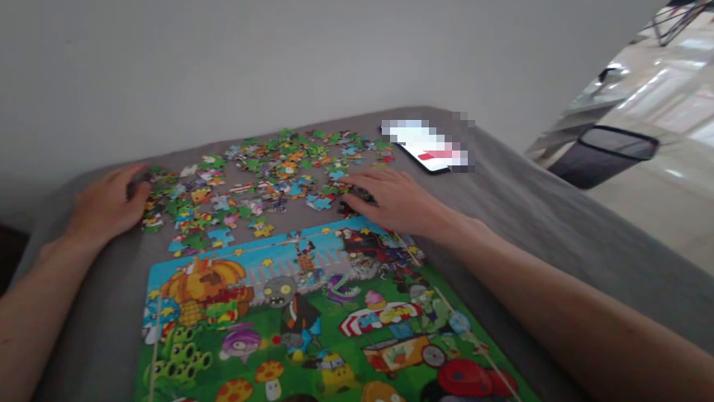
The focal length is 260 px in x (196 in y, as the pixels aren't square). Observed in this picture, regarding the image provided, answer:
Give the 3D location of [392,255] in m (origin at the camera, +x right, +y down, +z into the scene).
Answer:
(0.036, 0.080, 0.316)

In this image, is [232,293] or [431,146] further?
[431,146]

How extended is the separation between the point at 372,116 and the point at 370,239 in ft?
1.030

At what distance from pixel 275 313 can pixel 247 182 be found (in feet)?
0.725

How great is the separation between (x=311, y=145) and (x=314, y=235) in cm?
21.3

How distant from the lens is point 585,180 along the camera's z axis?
1163 millimetres

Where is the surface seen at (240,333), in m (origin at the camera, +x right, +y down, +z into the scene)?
(-0.107, 0.161, 0.246)

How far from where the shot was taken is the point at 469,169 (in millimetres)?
414

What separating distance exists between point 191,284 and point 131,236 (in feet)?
0.399

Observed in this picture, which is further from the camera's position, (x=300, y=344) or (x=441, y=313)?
(x=441, y=313)

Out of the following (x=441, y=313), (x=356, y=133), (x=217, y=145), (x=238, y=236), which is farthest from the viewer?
(x=356, y=133)

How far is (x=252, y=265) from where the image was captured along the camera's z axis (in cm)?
29.1

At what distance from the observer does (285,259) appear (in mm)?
300

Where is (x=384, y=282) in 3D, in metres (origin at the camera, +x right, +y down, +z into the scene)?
(0.025, 0.110, 0.294)

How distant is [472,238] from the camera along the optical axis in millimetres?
266

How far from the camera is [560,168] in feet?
3.918

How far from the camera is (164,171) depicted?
36.0 cm

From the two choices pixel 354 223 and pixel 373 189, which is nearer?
pixel 373 189

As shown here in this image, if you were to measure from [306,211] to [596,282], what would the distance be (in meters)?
0.307

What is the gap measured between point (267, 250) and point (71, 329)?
201mm

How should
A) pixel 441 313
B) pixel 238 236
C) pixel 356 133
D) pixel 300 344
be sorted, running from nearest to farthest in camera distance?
pixel 300 344
pixel 441 313
pixel 238 236
pixel 356 133

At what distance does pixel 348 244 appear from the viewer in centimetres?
32.2

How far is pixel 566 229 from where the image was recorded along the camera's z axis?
14.03 inches
